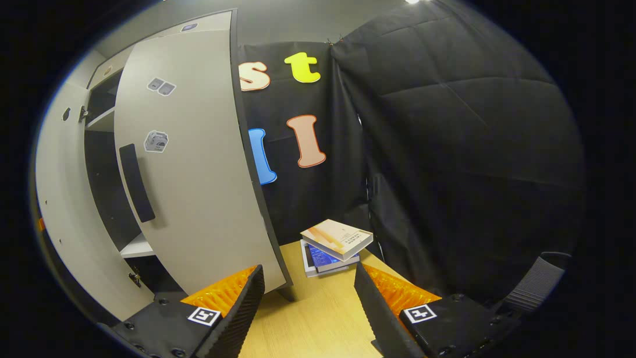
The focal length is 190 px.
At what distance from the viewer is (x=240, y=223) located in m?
0.328

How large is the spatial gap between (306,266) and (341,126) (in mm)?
785

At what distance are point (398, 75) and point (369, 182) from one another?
0.627 m

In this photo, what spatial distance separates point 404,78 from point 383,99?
6.41 inches

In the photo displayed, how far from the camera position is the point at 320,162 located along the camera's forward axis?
92.7 cm

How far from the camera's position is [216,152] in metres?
0.295

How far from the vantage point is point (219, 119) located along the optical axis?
0.947ft

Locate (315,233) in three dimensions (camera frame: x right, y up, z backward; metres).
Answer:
(-0.007, -0.238, -0.691)

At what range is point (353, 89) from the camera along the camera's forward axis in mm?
871

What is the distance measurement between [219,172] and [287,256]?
558 mm

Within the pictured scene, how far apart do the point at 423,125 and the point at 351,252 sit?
585mm

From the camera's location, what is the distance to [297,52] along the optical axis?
83.5 centimetres

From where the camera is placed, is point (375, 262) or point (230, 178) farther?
point (375, 262)

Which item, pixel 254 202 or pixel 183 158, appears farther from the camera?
pixel 254 202

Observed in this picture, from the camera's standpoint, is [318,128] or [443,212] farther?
[318,128]

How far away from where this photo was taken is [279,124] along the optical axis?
815mm

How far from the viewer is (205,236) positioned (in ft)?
0.938

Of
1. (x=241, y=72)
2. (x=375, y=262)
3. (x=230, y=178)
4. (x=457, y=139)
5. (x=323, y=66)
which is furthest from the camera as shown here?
(x=323, y=66)

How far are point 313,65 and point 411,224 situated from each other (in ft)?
3.601

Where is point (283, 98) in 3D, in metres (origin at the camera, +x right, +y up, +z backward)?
(-0.161, 0.453, -0.820)

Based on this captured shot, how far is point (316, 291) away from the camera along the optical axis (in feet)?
1.633

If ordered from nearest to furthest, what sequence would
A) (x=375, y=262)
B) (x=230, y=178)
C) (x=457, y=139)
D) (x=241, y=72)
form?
(x=230, y=178) → (x=457, y=139) → (x=375, y=262) → (x=241, y=72)

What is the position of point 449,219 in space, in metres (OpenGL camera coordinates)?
(0.531, -0.172, -0.589)
